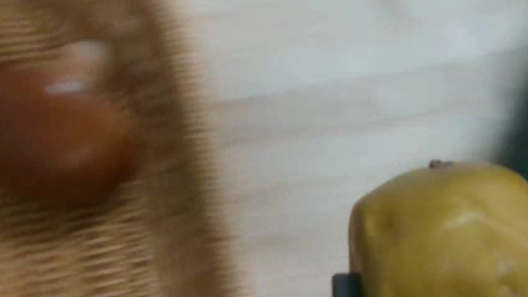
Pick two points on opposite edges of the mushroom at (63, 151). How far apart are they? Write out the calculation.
Real size ≈ 6.5 cm
Edge pixels: (32, 65), (82, 204)
Apparent size = sqrt((82 - 32)^2 + (204 - 65)^2) = 148 px
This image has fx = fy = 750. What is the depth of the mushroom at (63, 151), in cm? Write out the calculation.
Depth = focal length * real size / apparent size = 750 * 6.5 / 148 = 32.9 cm
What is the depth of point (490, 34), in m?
0.39
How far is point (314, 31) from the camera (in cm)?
38.7
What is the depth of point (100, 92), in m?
0.35
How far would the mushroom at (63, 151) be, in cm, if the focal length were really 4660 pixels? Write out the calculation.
Depth = focal length * real size / apparent size = 4660 * 6.5 / 148 = 204.7 cm
